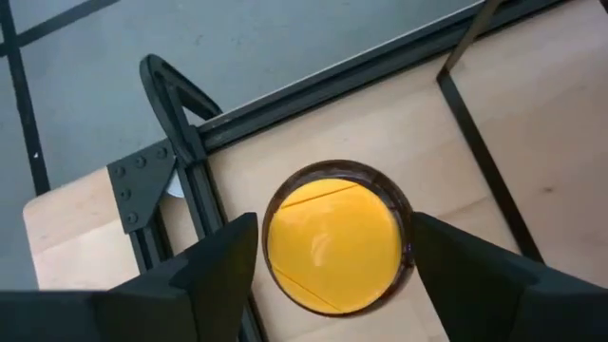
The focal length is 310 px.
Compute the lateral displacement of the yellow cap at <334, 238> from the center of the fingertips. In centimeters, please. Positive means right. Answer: -0.1
